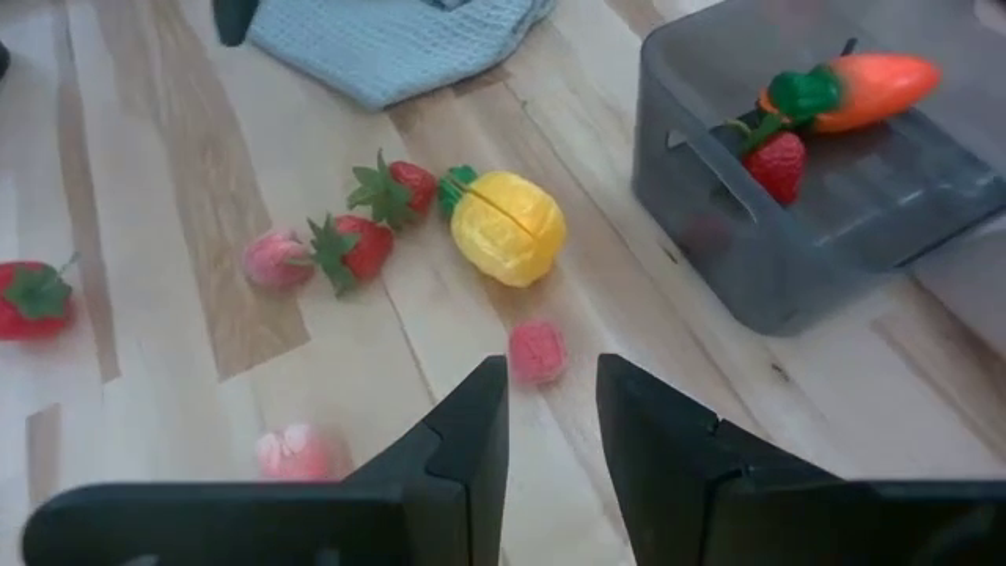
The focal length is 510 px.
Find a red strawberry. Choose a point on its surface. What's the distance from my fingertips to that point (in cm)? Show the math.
Where the fingertips would meet: at (554, 373), depth ~ 10.9 cm
Red strawberry: at (36, 307), depth ~ 24.0 cm
Forward = object depth - fingertip depth = 24.0 - 10.9 = 13.1 cm
Right of the fingertips ~ -23.3 cm
Down from the fingertips ~ -0.9 cm
Distance = sqrt(forward**2 + right**2 + down**2) = sqrt(13.1**2 + (-23.3)**2 + (-0.9)**2) = 26.7 cm
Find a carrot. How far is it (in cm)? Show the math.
Position in the image: (860, 88)
Edges: (773, 113), (936, 67)
Span in pixels = sqrt((936 - 773)**2 + (113 - 67)**2) = 169 px
Physical span ~ 9.3 cm
Depth = focal length * physical span / span in pixels = 510 * 9.3 / 169 = 28.1 cm
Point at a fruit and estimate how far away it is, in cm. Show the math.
Position in the image: (508, 222)
Edges: (474, 262), (523, 178)
Span in pixels = sqrt((523 - 474)**2 + (262 - 178)**2) = 97 px
Physical span ~ 4.5 cm
Depth = focal length * physical span / span in pixels = 510 * 4.5 / 97 = 23.7 cm
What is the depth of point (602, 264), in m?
0.26
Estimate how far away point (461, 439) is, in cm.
6.8
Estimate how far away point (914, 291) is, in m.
0.25
